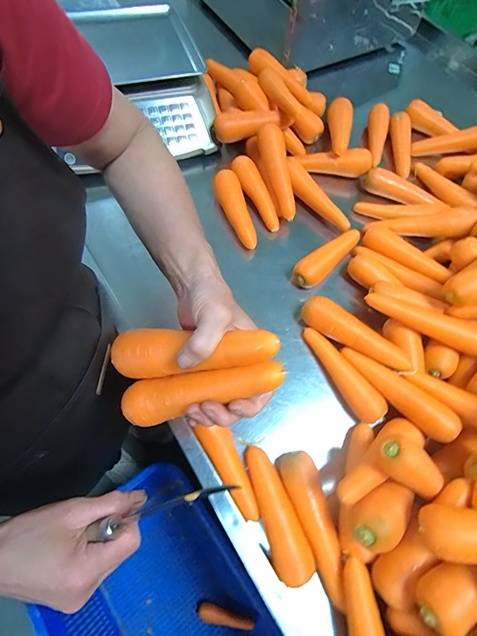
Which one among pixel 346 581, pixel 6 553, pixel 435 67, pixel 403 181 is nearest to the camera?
pixel 6 553

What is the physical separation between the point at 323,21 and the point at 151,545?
4.942 ft

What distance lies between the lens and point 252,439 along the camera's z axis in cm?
47.3

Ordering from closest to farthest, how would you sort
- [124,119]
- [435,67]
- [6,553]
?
1. [6,553]
2. [124,119]
3. [435,67]

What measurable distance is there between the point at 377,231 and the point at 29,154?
0.552 m

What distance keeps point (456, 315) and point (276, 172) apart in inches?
15.55

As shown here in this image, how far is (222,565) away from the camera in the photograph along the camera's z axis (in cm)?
102.1

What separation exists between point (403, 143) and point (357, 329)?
50.1cm

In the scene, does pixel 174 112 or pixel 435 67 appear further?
pixel 435 67

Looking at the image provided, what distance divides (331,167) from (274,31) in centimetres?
52.9

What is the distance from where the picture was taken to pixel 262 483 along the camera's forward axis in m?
0.428

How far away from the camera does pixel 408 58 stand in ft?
3.251

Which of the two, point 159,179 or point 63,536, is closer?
point 63,536

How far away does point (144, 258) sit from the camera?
2.006 ft

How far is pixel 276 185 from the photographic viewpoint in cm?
64.4

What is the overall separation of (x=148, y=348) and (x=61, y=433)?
0.196m

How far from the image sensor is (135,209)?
0.360m

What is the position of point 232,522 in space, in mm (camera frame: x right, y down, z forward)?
(-6, 238, 398)

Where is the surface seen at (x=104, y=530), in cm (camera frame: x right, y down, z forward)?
(-10.8, 17.0, 27.4)

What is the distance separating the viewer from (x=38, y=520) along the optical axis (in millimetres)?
268

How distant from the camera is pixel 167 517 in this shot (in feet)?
3.585

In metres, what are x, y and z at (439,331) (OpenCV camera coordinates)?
(0.293, 0.020, 0.497)
